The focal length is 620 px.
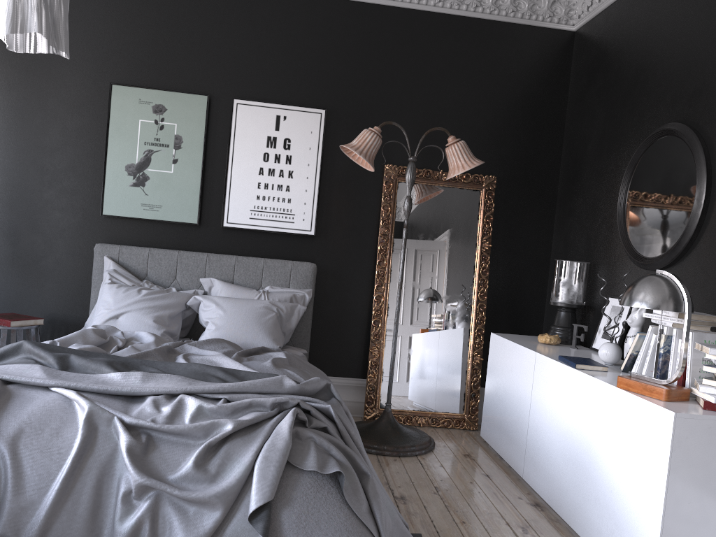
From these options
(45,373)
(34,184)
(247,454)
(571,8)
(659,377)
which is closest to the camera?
(247,454)

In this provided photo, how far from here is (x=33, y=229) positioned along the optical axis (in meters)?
5.05

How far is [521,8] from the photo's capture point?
5.33 meters

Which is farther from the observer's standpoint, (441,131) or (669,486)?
(441,131)

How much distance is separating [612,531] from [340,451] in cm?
137

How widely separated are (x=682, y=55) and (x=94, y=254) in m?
4.43

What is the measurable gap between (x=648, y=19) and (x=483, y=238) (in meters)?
2.02

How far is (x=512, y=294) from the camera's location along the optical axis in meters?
5.51

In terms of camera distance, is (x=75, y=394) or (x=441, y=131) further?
(x=441, y=131)

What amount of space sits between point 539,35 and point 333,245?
8.40 ft

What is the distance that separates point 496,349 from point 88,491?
3.19 m

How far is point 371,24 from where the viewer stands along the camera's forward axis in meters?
5.24

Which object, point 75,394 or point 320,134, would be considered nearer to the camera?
point 75,394

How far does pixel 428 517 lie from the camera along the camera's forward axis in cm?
343

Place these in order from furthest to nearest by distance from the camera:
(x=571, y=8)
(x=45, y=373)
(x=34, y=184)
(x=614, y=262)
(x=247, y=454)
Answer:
(x=571, y=8)
(x=34, y=184)
(x=614, y=262)
(x=45, y=373)
(x=247, y=454)

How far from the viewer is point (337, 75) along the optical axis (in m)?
5.24

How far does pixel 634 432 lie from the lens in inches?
112

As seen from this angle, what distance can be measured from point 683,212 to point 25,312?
490 cm

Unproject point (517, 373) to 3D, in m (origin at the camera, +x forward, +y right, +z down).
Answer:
(4.31, 1.11, 0.64)

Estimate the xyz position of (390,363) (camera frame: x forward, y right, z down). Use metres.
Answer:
(4.74, 0.25, 0.63)

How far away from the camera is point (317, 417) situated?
2.86m

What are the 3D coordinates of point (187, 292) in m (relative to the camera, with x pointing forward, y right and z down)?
(4.93, -1.35, 0.09)

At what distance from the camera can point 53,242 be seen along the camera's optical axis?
5.07 meters
